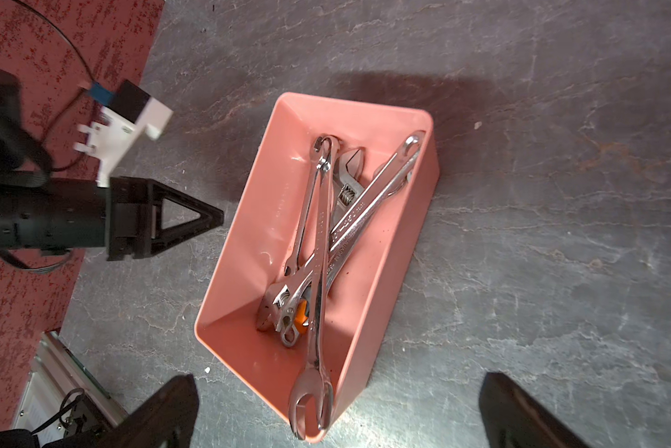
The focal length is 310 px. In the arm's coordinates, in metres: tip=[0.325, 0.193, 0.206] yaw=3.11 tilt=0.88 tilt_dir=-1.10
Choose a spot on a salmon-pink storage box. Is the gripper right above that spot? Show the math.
Salmon-pink storage box: at (371, 126)
Going straight down, the gripper lands at: (451, 345)
Offset right in the image: about -0.043 m
Offset up in the image: about 0.174 m
Image right, in the arm's axes = (cos(yaw), sin(yaw)) = (cos(3.11), sin(3.11)) = (-1.000, 0.032)
Image up, in the arm's axes = (-sin(yaw), cos(yaw)) = (-0.032, -1.000)
Move = offset right * image right + offset up * image up = -0.043 * (-1.000, 0.032) + 0.174 * (-0.032, -1.000) = (0.037, -0.175) m
New position = tip + move = (0.325, 0.193) + (0.037, -0.175) = (0.362, 0.018) m
Length of the move = sqrt(0.037^2 + (-0.175)^2) = 0.179 m
Lined up (within 0.02 m)? 0.179 >= 0.02, so no
